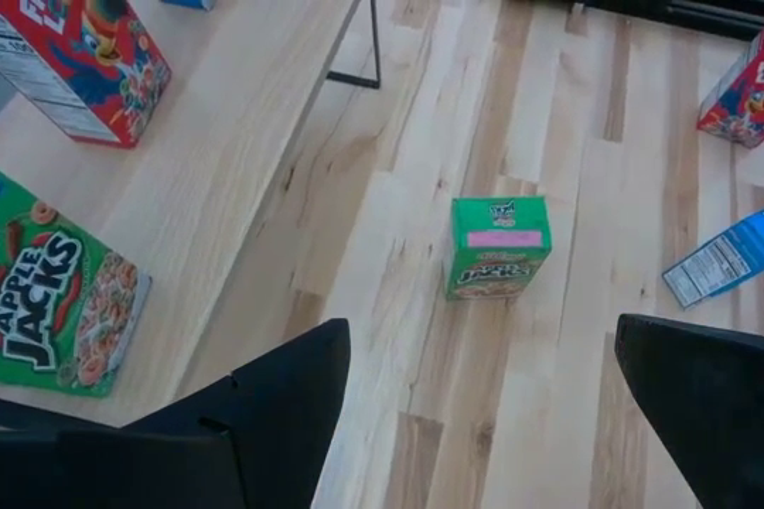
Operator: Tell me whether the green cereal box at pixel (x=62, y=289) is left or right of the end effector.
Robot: Left.
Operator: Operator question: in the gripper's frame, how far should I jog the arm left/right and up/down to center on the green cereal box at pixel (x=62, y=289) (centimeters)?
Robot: Left: 18.3 centimeters, then down: 2.8 centimeters.
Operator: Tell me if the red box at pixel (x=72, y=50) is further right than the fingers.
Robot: Nope.
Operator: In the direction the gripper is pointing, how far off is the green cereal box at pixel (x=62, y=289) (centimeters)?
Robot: 9.3 centimeters.
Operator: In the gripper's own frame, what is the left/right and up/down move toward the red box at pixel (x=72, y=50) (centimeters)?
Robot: Left: 21.4 centimeters, then up: 7.8 centimeters.
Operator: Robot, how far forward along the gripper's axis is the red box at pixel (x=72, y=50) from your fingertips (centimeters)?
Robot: 17.7 centimeters.
